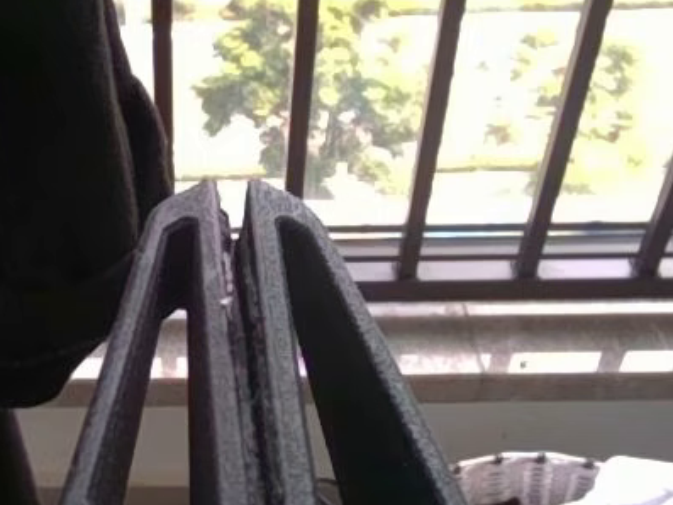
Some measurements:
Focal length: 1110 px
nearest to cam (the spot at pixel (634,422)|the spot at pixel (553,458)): spot at pixel (553,458)
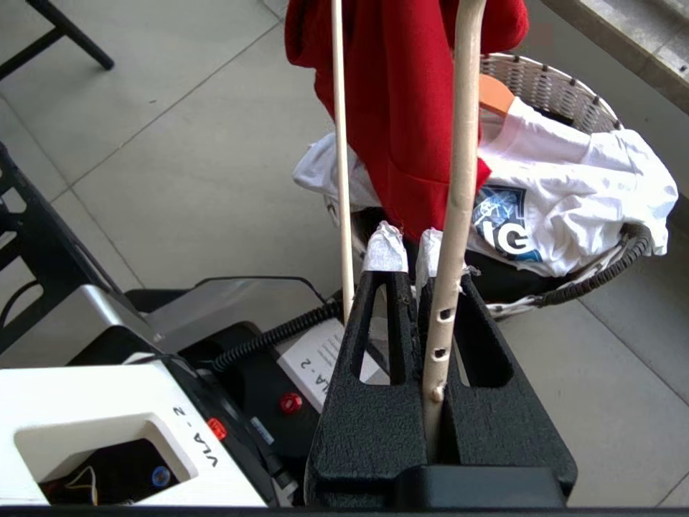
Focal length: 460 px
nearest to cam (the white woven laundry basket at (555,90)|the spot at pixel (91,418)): spot at pixel (91,418)
